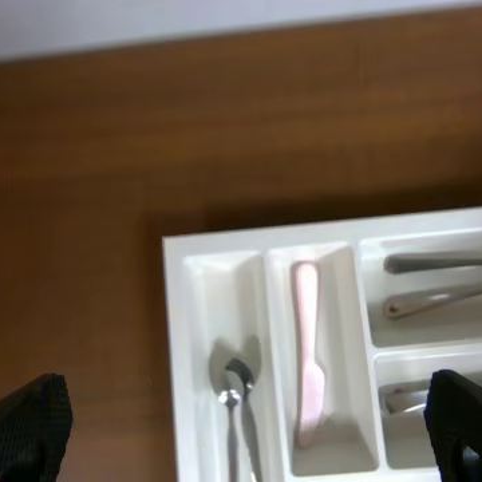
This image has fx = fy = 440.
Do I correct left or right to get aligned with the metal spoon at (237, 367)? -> left
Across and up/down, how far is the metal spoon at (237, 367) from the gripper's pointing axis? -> left 0.013 m / down 0.220 m
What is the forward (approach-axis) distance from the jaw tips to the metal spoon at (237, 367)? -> 0.252 m
